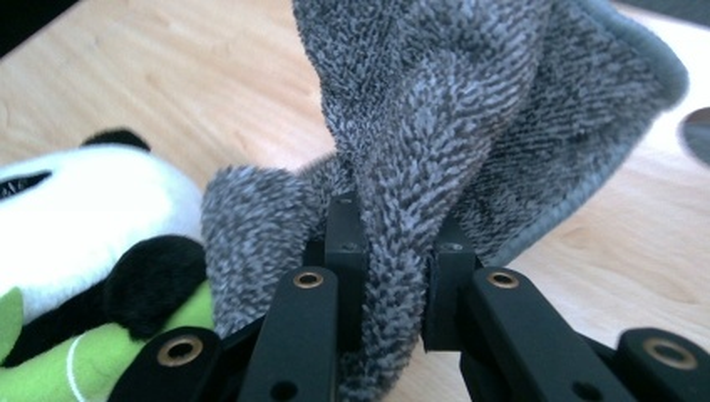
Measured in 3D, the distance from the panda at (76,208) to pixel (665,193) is 29 cm.
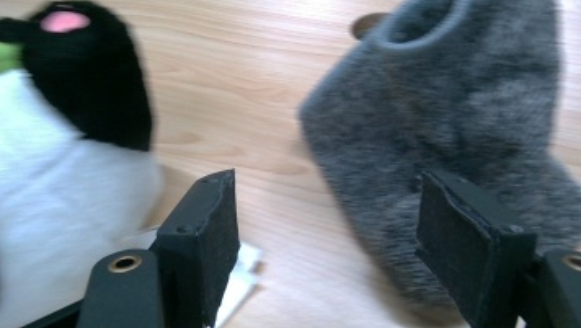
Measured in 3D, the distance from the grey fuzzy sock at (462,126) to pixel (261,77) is 18 cm.
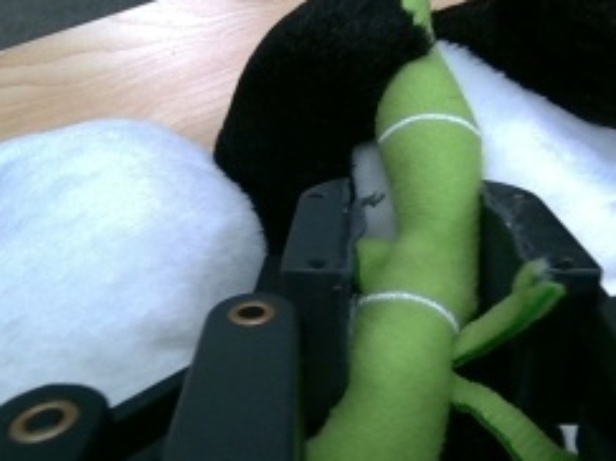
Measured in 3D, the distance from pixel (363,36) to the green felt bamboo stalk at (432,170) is 4 cm.
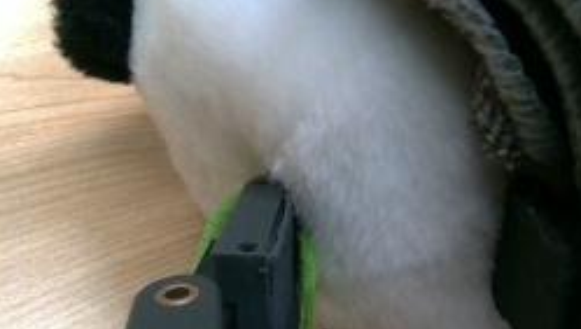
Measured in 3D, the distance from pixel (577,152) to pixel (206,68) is 8 cm.
